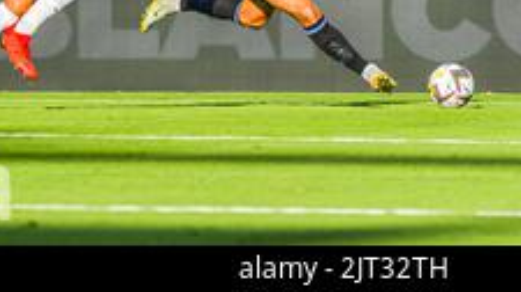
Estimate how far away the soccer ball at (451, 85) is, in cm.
1460.9
